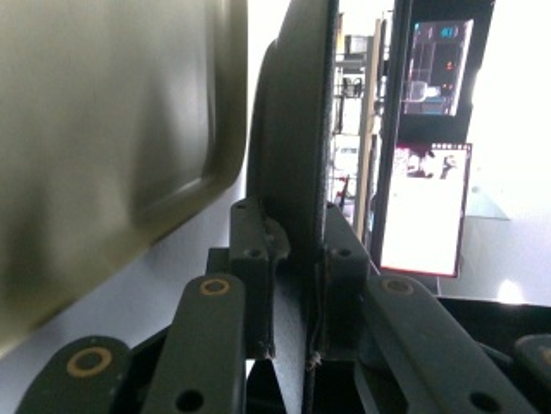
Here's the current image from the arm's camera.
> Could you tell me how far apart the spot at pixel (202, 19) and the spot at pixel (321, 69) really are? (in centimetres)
roughly 12 centimetres
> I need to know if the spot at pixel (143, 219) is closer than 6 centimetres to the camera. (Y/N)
N
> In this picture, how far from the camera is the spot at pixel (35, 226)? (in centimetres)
Roughly 10 centimetres from the viewpoint.
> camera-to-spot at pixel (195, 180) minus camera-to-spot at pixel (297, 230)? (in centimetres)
About 10 centimetres.
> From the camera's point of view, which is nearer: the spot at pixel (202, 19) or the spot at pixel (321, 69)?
I'd say the spot at pixel (321, 69).
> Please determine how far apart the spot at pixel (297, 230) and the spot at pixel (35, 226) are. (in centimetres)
Approximately 7 centimetres.
